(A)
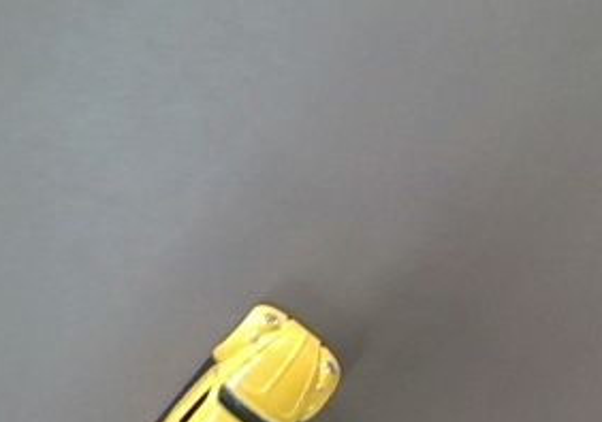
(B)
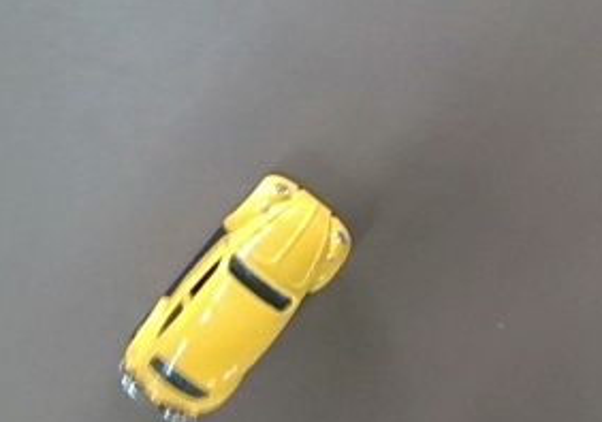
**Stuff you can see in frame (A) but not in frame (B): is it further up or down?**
up

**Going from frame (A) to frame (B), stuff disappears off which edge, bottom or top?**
top

